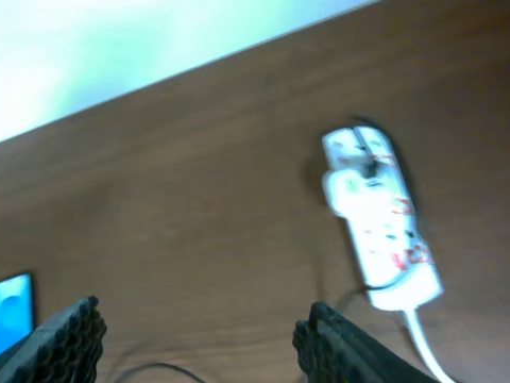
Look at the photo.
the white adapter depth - 36 centimeters.
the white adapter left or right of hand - Right.
